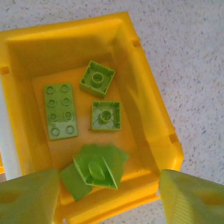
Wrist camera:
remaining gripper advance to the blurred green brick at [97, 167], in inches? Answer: 2.3 in.
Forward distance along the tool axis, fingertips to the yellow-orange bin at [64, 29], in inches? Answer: 4.0 in.
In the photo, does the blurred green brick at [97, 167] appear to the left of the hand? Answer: Yes.
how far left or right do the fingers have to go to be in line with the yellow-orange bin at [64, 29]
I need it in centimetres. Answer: Left by 3.9 cm.
